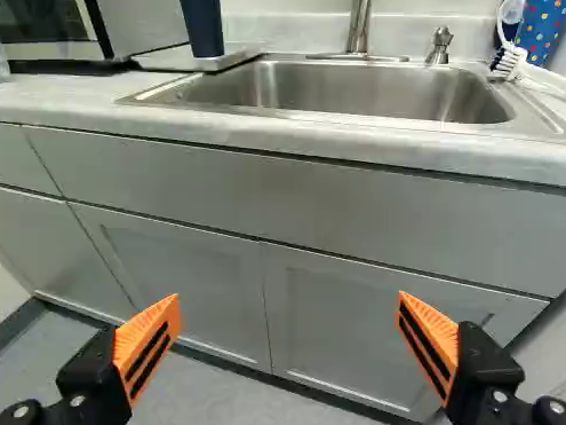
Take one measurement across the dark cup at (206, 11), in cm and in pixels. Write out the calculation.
Real size: about 7.2 cm
Edges: (184, 14), (220, 10)
Size in pixels = sqrt((220 - 184)^2 + (14 - 10)^2) = 36 px
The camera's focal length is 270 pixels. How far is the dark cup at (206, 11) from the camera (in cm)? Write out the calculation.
Depth = focal length * real size / size in pixels = 270 * 7.2 / 36 = 54.0 cm
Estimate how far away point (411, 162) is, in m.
0.315
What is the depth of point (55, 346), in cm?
97.6
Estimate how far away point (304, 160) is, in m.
0.353
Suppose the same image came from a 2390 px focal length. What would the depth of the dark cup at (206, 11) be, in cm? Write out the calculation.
Depth = focal length * real size / size in pixels = 2390 * 7.2 / 36 = 478.0 cm
